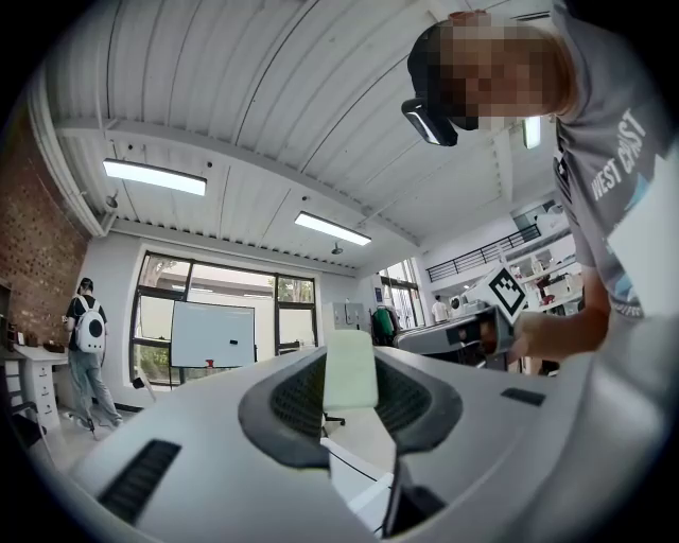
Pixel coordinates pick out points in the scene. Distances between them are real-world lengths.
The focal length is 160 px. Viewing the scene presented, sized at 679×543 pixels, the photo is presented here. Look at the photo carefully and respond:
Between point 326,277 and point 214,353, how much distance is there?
9.258ft

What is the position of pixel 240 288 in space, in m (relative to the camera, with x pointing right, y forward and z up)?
(-2.024, 2.872, -0.356)

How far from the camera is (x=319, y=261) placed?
385.0cm

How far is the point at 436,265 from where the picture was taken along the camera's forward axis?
312.33 inches

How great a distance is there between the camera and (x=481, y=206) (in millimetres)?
2253

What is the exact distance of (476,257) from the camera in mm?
6366

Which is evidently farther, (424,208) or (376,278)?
(376,278)

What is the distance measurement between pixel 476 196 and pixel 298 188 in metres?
2.739

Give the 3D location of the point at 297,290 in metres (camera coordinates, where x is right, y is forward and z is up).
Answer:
(-1.031, 3.635, -0.441)

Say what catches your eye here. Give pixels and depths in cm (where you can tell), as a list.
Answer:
- whiteboard (212, 335): 180.9 cm
- block (351, 368)
- backpack (83, 330)

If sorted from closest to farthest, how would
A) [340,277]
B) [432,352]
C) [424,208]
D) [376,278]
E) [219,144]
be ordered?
1. [432,352]
2. [219,144]
3. [424,208]
4. [340,277]
5. [376,278]

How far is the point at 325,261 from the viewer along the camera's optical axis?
3928mm

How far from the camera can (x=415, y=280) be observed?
7.849 metres

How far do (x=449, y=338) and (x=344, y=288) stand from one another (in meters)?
4.104

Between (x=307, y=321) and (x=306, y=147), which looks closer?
(x=306, y=147)

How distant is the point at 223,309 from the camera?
2.021 meters

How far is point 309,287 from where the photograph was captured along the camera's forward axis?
12.654 feet

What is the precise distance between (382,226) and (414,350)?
2.401 metres
